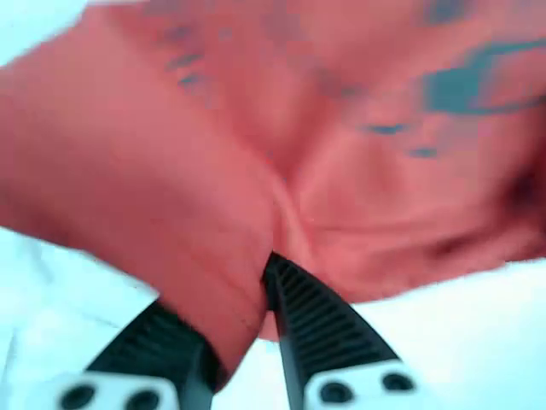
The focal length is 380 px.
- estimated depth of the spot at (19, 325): 0.202m.
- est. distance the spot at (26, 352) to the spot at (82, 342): 0.033m.
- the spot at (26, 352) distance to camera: 0.210m.
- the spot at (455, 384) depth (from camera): 0.236m.
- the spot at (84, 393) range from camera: 0.074m.
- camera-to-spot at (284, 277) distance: 0.115m.
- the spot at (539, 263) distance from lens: 0.195m.
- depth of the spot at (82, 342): 0.208m.
